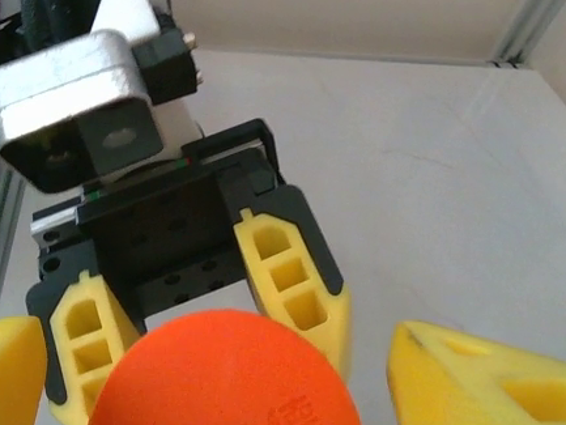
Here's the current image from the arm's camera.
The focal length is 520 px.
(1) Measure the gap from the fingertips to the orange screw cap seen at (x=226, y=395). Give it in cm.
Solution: 1.1 centimetres
